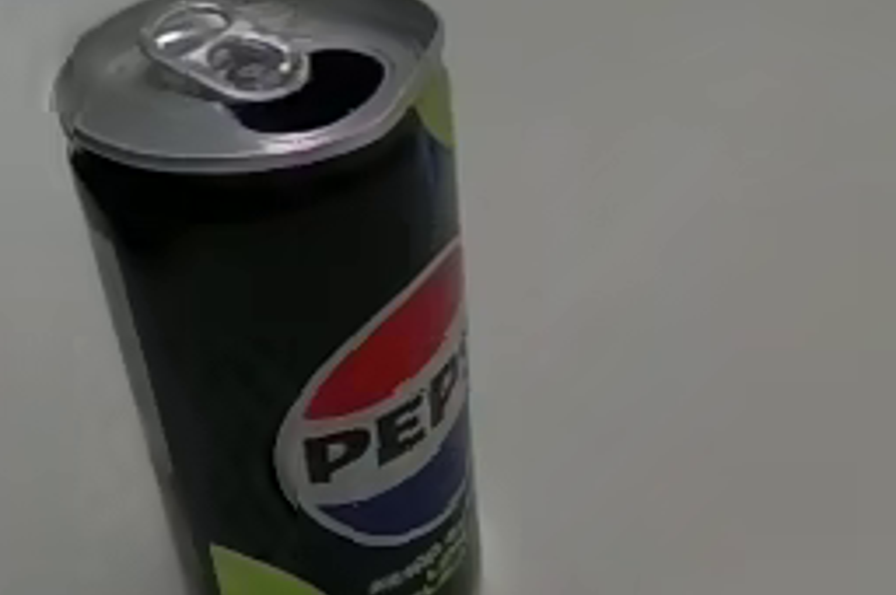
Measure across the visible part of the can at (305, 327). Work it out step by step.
Physical span ≈ 4.7 cm
Edge pixels: (122, 351), (463, 308)
Span in pixels = √((463 - 122)² + (351 - 308)²) = 344 px
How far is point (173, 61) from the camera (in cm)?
17.9
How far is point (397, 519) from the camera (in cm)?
20.3
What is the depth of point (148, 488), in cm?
25.8
